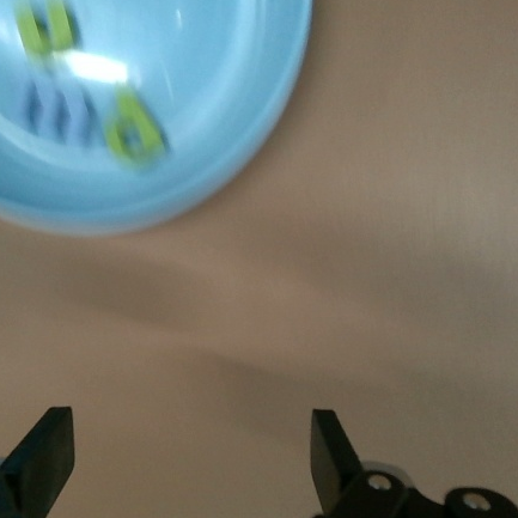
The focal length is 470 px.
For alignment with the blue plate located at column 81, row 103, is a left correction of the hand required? Yes
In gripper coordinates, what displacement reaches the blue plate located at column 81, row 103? Left 5.4 centimeters / up 13.2 centimeters / forward 6.1 centimeters
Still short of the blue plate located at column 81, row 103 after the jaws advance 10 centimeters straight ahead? No
